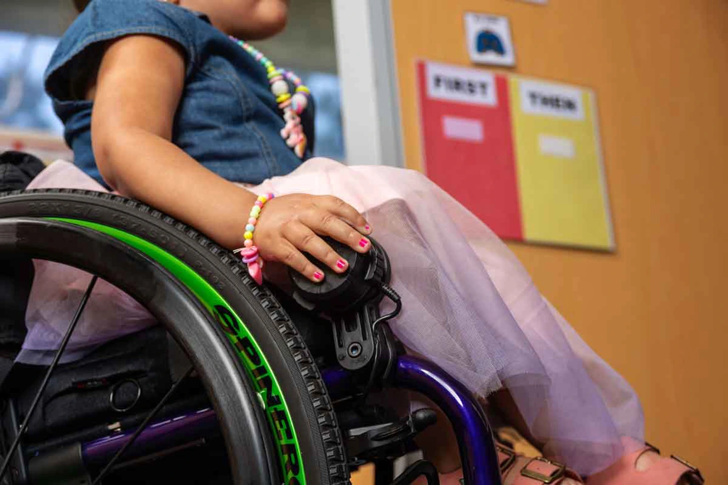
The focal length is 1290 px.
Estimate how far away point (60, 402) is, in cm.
123.6
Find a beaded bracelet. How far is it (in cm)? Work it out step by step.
Location: (249, 246)
Opposite edges: (251, 276), (258, 195)
Size in the image = √((258 - 251)² + (276 - 195)²) = 81 px
Physical size ≈ 7.5 cm
Distance from the camera = focal length · physical size / size in the image = 1290 · 7.5 / 81 = 119.4 cm
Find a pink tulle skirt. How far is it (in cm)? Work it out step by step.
Location: (434, 316)
Opposite edges: (32, 185), (635, 394)
Size in the image = √((635 - 32)² + (394 - 185)²) = 638 px
Physical size ≈ 62.4 cm
Distance from the camera = focal length · physical size / size in the image = 1290 · 62.4 / 638 = 126.2 cm
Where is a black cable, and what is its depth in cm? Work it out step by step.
Location: (376, 339)
Opposite edges: (360, 406), (391, 287)
Size in the image = √((391 - 360)² + (406 - 287)²) = 123 px
Physical size ≈ 11.0 cm
Distance from the camera = focal length · physical size / size in the image = 1290 · 11.0 / 123 = 115.4 cm
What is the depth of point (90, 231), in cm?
116.6
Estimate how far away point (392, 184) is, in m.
1.256
